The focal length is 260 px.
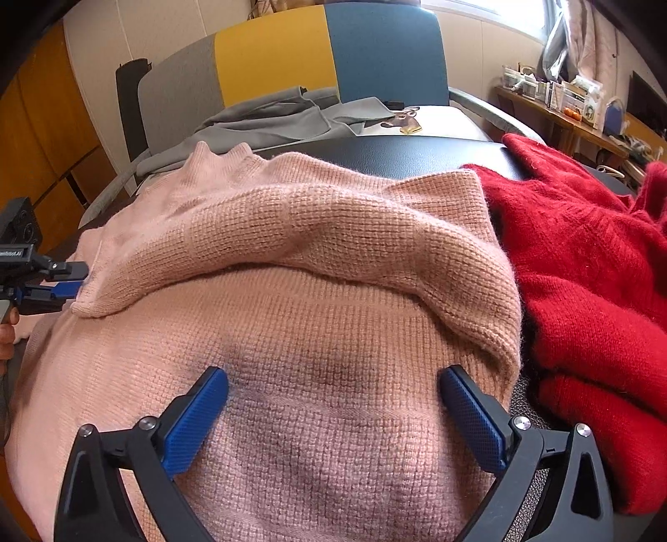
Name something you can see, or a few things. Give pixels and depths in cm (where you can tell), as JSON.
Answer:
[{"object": "red fluffy garment", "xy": [584, 271]}, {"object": "grey garment", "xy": [271, 119], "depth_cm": 58.9}, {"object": "pink knit sweater", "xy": [333, 316], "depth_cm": 12.7}, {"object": "cluttered desk", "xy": [562, 109]}]

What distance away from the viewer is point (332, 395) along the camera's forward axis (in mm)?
102

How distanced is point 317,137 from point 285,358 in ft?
1.79

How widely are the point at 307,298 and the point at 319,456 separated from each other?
0.08m

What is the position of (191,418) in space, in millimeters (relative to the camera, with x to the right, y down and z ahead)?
(-51, 46, 73)

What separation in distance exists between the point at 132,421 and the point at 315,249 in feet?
0.47

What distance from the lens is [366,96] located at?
2.067 ft

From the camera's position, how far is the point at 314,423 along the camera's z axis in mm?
95

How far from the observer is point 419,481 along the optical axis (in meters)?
0.07

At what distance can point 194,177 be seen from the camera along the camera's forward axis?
25.9cm

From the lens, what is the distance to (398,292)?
0.432 ft

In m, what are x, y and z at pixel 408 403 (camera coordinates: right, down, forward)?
(0.031, 0.047, 0.096)

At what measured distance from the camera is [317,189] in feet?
0.43

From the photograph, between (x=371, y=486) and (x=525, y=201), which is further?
(x=525, y=201)

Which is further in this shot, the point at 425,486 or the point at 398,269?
the point at 398,269

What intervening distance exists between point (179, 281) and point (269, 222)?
0.272 ft

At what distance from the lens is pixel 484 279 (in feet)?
0.32

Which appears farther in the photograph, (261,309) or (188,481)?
(261,309)
